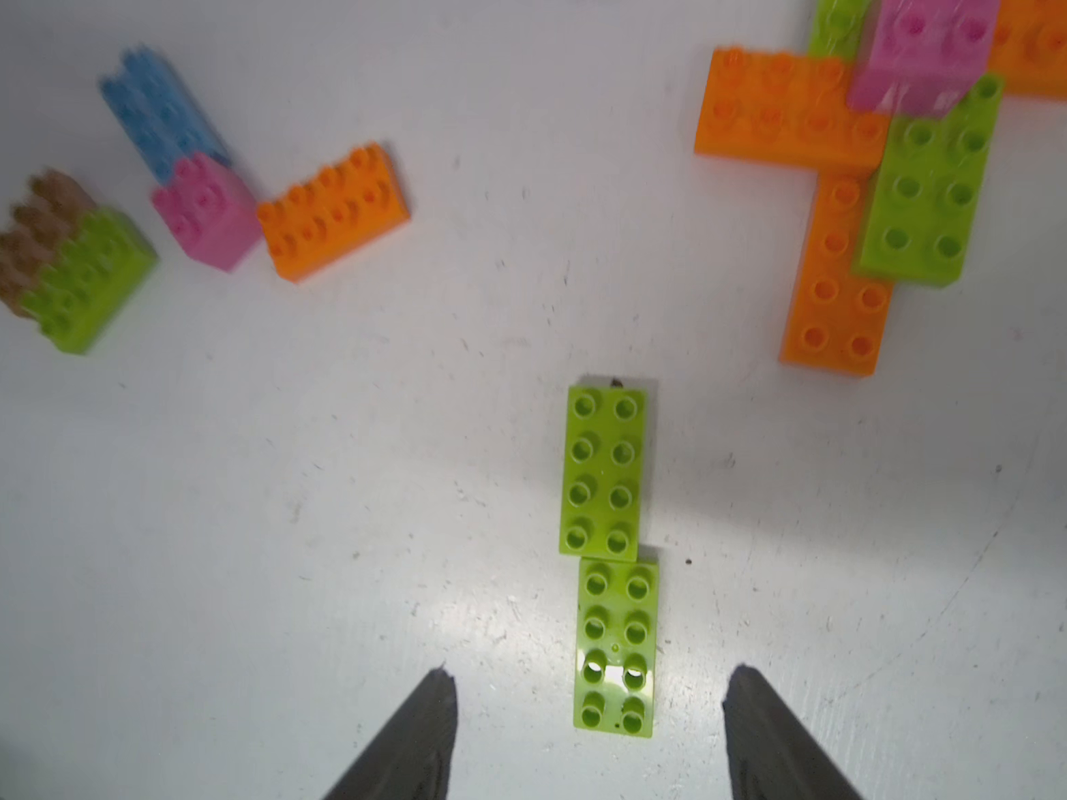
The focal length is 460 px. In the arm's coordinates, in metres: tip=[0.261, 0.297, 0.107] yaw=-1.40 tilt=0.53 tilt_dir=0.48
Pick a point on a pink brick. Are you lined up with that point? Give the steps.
Pink brick: pixel (202, 202)
Spot straight below the gripper: (596, 568)
Gap right in the image ≈ -0.170 m
Gap up in the image ≈ 0.140 m
Image right, in the arm's axes = (cos(yaw), sin(yaw)) = (cos(-1.40), sin(-1.40)) = (0.170, -0.985)
Image up, in the arm's axes = (-sin(yaw), cos(yaw)) = (0.985, 0.170)
Move = gap right · image right + gap up · image up = -0.170 · (0.170, -0.985) + 0.140 · (0.985, 0.170) = (0.109, 0.191) m
Target = tip + move = (0.261, 0.297) + (0.109, 0.191) = (0.370, 0.488) m
Distance to move = √(0.109² + 0.191²) = 0.220 m
Lined up (within 0.02 m)? 0.220 ≥ 0.02, so no
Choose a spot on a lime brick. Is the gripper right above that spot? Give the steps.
Lime brick: pixel (616, 586)
Spot straight below the gripper: (596, 568)
Gap right in the image ≈ 0.007 m
Gap up in the image ≈ -0.006 m
Image right, in the arm's axes = (cos(yaw), sin(yaw)) = (cos(-1.40), sin(-1.40)) = (0.170, -0.985)
Image up, in the arm's axes = (-sin(yaw), cos(yaw)) = (0.985, 0.170)
Move = gap right · image right + gap up · image up = 0.007 · (0.170, -0.985) + (-0.006) · (0.985, 0.170) = (-0.005, -0.008) m
Target = tip + move = (0.261, 0.297) + (-0.005, -0.008) = (0.256, 0.289) m
Distance to move = √((-0.005)² + (-0.008)²) = 0.009 m
Lined up (within 0.02 m)? 0.009 < 0.02, so yes
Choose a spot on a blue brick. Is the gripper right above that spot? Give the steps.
Blue brick: pixel (148, 100)
Spot straight below the gripper: (596, 568)
Gap right in the image ≈ -0.210 m
Gap up in the image ≈ 0.191 m
Image right, in the arm's axes = (cos(yaw), sin(yaw)) = (cos(-1.40), sin(-1.40)) = (0.170, -0.985)
Image up, in the arm's axes = (-sin(yaw), cos(yaw)) = (0.985, 0.170)
Move = gap right · image right + gap up · image up = -0.210 · (0.170, -0.985) + 0.191 · (0.985, 0.170) = (0.152, 0.239) m
Target = tip + move = (0.261, 0.297) + (0.152, 0.239) = (0.413, 0.536) m
Distance to move = √(0.152² + 0.239²) = 0.283 m
Lined up (within 0.02 m)? 0.283 ≥ 0.02, so no
